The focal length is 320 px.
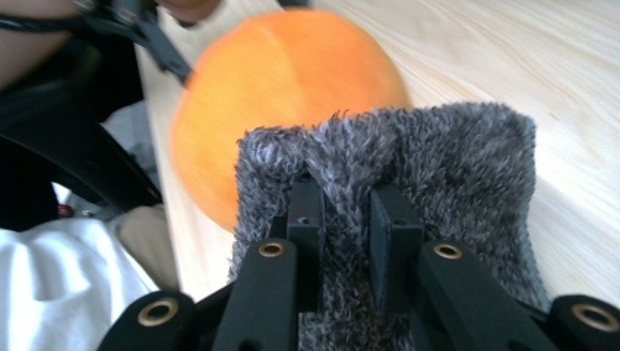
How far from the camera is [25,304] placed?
23.8 centimetres

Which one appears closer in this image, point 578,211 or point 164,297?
point 164,297

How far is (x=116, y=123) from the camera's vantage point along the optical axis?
164.7cm

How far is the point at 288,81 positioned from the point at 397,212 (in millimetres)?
77

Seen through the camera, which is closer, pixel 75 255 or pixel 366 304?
pixel 366 304

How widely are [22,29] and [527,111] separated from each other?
38.6cm

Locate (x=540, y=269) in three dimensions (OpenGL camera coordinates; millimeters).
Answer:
(105, -42, -143)

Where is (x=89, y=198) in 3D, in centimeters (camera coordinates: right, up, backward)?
(-91.6, -9.0, -131.6)

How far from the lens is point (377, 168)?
89 mm

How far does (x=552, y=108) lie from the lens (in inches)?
7.07

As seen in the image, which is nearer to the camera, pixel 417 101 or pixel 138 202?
pixel 417 101

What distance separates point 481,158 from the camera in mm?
94

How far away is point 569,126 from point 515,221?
11.2cm

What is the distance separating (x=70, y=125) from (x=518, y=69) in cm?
45.2

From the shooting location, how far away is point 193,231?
0.721 ft

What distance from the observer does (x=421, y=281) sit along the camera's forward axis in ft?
0.22

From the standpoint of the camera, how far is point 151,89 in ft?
1.10

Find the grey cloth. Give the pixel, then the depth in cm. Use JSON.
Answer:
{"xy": [452, 168], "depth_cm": 9.5}
